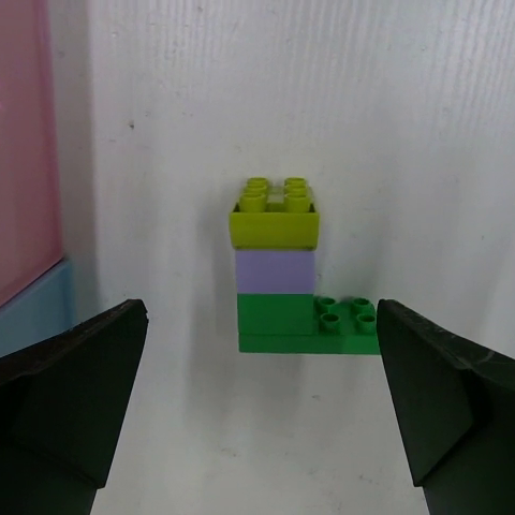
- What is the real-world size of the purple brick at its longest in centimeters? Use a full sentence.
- Measured end to end, the purple brick is approximately 3.0 centimeters.
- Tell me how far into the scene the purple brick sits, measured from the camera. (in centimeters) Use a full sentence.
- The range from the camera to the purple brick is 16.3 centimeters.
